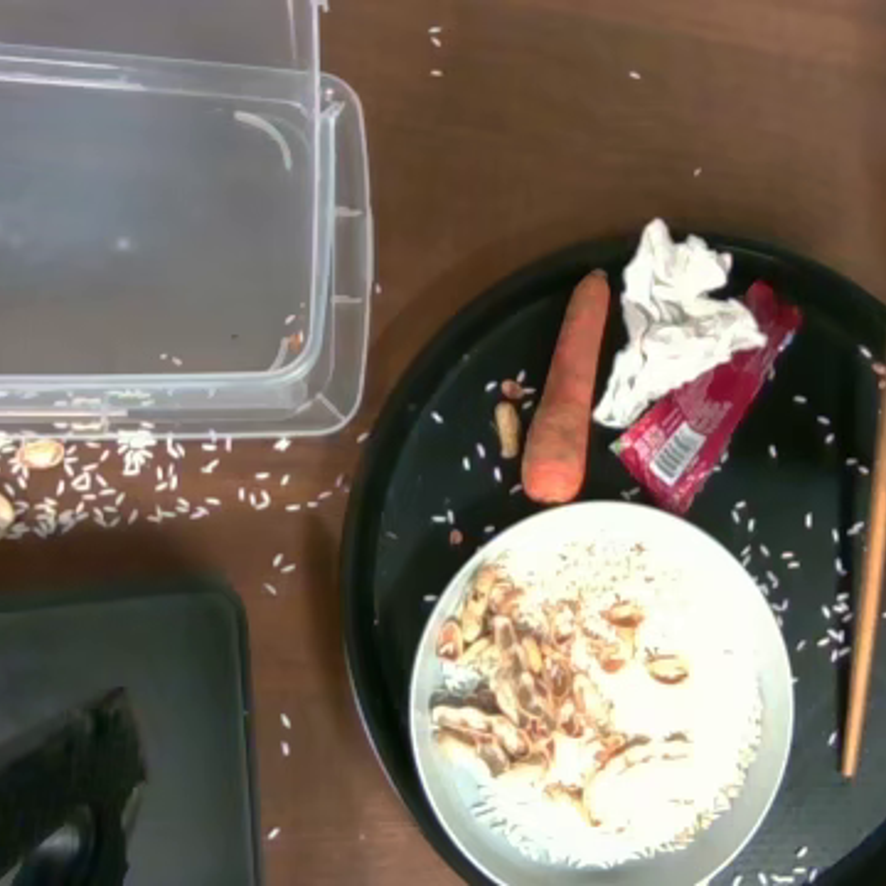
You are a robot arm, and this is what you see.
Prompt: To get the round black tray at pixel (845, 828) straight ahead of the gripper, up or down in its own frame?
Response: down

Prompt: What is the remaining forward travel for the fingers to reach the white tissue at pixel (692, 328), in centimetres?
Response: roughly 32.2 centimetres

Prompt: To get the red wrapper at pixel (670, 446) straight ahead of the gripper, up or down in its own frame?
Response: down

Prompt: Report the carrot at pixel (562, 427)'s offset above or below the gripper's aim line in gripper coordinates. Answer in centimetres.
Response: 9.0 centimetres down

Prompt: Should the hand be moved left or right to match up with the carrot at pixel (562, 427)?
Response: right

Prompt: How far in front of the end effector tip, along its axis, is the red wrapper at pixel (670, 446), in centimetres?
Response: roughly 30.2 centimetres

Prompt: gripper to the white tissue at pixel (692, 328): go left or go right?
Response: right

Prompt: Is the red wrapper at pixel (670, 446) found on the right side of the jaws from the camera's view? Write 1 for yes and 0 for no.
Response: 1

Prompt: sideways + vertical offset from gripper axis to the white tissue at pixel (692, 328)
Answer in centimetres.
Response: 7.9 centimetres to the right, 5.5 centimetres down

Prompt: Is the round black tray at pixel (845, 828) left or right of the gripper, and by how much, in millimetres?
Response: 159 millimetres to the right

